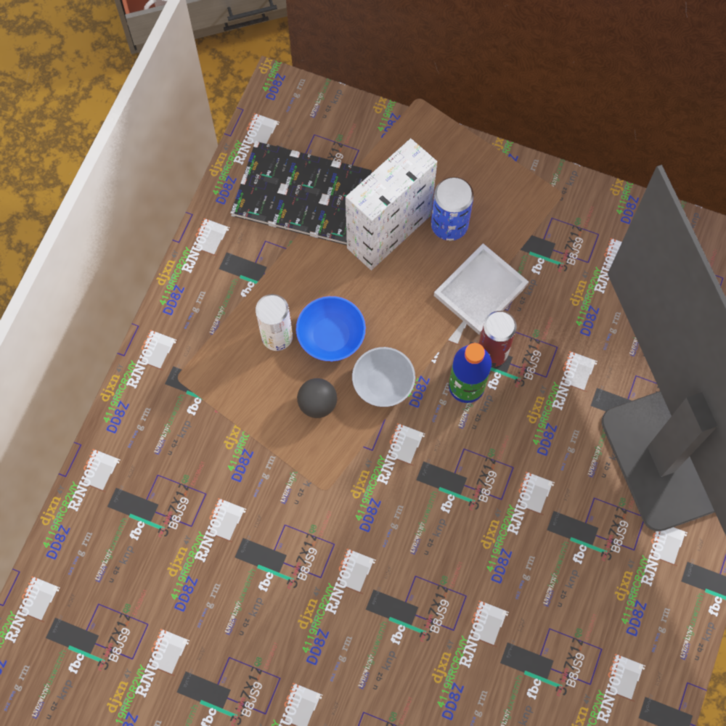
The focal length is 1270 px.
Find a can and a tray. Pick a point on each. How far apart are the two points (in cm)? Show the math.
Can: at (274, 321), depth: about 204.2 cm
Tray: at (480, 287), depth: about 220.2 cm
Gap in the image plane: about 35.3 cm
Depth gap = 220.2 - 204.2 = 16.0 cm
Distance = sqrt(gap in the image plane^2 + depth gap^2) = sqrt(35.3^2 + 16.0^2) = 38.8 cm
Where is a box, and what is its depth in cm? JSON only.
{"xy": [390, 204], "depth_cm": 203.6}
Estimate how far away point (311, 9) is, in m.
2.416
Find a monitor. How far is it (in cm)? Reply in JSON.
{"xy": [679, 362], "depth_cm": 190.2}
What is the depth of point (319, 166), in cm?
226.9
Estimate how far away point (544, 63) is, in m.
2.286
